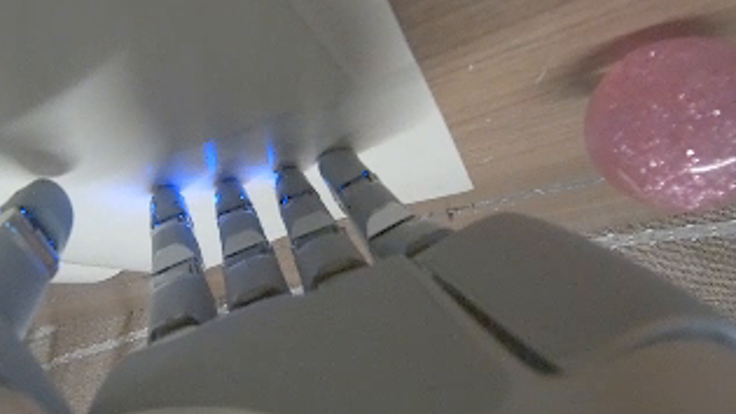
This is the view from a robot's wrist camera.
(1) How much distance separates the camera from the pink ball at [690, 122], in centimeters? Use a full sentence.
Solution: In this image, the depth of the pink ball at [690, 122] is roughly 14.7 cm.
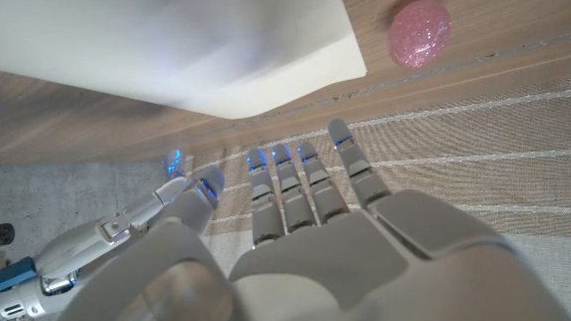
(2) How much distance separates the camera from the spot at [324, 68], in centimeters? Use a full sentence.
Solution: In this image, the depth of the spot at [324, 68] is roughly 25.1 cm.
